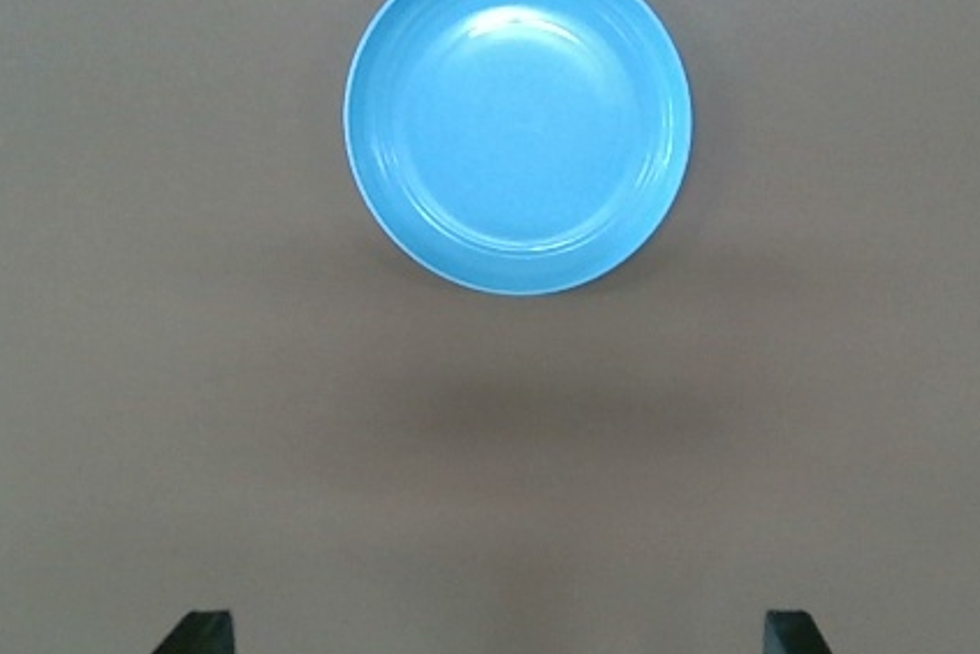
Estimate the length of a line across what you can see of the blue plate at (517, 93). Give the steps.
True size ≈ 19.5 cm
Edges: (346, 119), (689, 119)
Size in pixels = 689 - 346 = 343 px
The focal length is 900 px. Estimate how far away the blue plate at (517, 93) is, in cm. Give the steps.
Depth = focal length * true size / size in pixels = 900 * 19.5 / 343 = 51.2 cm
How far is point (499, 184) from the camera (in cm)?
53.5
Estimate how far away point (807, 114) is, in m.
0.527
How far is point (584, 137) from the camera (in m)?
0.527
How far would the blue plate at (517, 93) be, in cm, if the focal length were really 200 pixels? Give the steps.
Depth = focal length * true size / size in pixels = 200 * 19.5 / 343 = 11.4 cm
